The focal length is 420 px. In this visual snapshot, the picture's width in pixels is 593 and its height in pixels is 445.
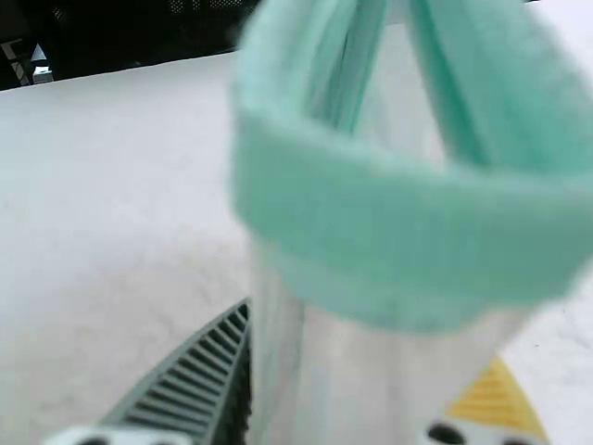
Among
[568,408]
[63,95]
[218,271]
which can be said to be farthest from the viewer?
[63,95]

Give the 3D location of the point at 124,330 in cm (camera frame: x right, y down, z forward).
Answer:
(-10.3, 6.5, 25.3)

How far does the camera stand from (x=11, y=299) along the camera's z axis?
0.27 m

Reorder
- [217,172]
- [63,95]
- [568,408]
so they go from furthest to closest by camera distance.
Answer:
1. [63,95]
2. [217,172]
3. [568,408]

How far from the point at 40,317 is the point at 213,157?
17.6cm

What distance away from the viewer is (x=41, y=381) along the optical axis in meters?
0.23

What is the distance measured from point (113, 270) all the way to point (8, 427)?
0.10 metres

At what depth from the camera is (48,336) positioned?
0.825 feet

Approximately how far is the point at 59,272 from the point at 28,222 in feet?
0.20

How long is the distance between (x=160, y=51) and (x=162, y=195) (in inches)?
13.94

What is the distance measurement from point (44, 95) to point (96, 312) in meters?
0.27

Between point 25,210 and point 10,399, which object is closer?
point 10,399

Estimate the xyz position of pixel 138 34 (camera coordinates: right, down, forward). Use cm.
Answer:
(-21.1, -25.1, 56.4)

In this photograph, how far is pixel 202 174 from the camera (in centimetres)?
34.7

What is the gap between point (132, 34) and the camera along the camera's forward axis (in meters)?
0.56

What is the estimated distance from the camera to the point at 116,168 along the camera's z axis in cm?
35.1

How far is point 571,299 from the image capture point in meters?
0.27

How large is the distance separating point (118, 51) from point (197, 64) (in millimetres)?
191

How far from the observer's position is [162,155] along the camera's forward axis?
14.28 inches

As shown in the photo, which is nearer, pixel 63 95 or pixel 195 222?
pixel 195 222

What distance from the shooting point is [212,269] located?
11.10 inches

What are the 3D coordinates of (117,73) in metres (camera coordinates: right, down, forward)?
(-0.189, -0.157, 0.444)
